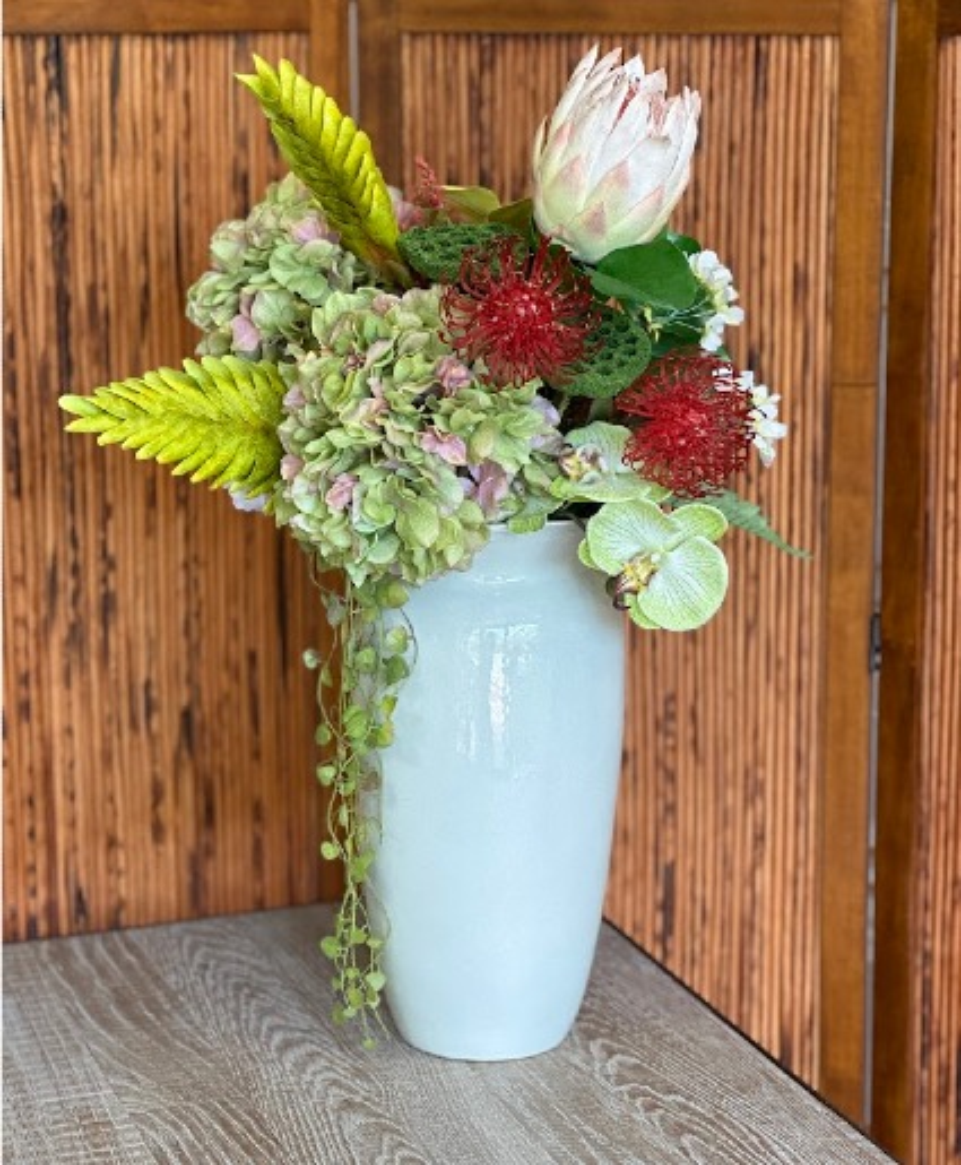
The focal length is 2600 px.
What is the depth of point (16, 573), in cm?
169.6
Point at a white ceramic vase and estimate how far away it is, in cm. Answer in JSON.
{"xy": [500, 799], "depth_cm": 147.9}
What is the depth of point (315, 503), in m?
1.39
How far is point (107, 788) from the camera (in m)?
1.74
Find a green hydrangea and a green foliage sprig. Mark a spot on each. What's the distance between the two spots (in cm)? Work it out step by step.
Green hydrangea: at (405, 444), depth ≈ 136.4 cm
Green foliage sprig: at (358, 781), depth ≈ 149.2 cm
Offset across the image ≈ 18.9 cm
Depth offset = 149.2 − 136.4 = 12.8 cm
Total distance = √(offset across the image² + depth offset²) = √(18.9² + 12.8²) = 22.8 cm
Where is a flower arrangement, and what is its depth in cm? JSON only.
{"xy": [462, 397], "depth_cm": 137.6}
